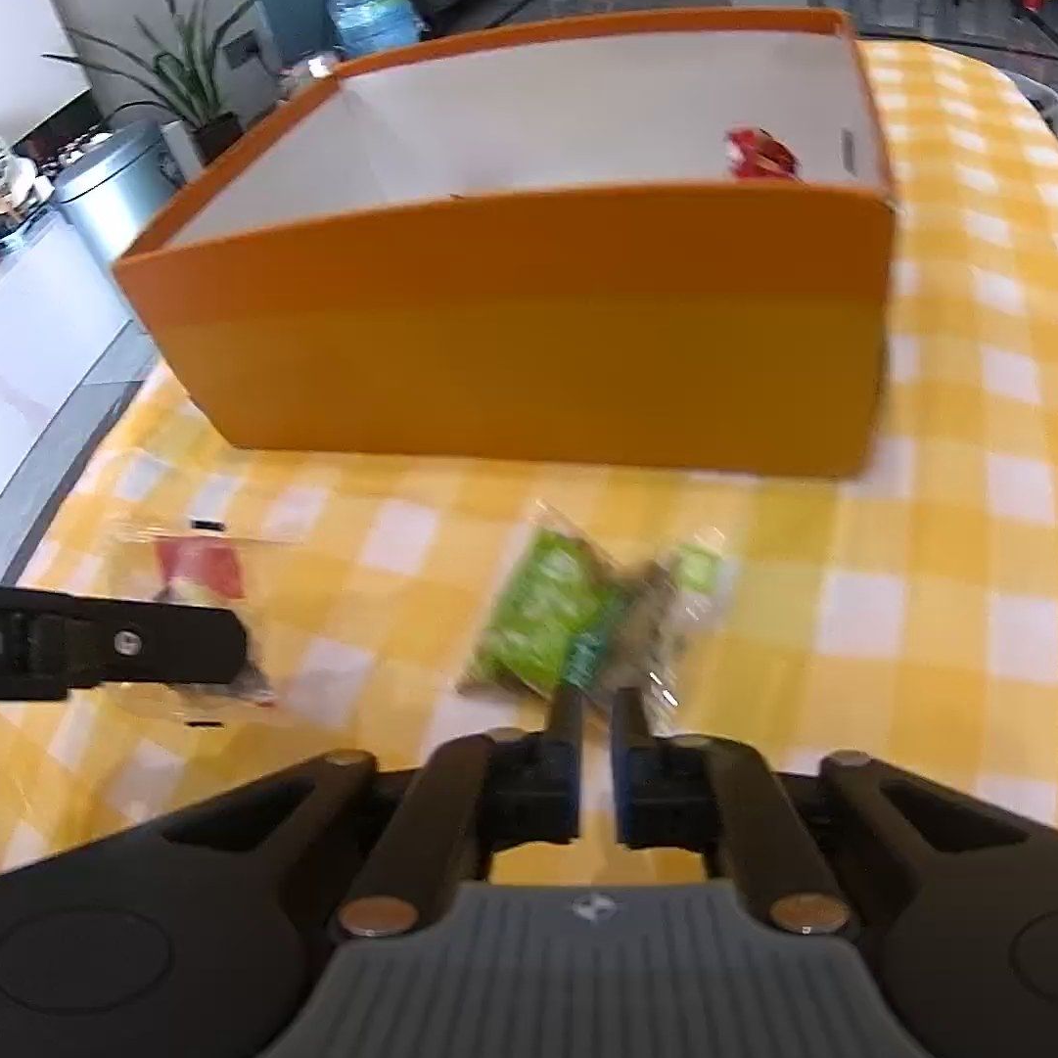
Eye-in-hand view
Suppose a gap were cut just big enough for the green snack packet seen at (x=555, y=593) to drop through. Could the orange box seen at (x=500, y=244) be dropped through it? No.
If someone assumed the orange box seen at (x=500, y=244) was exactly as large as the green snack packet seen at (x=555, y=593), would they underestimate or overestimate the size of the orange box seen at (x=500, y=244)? Underestimate.
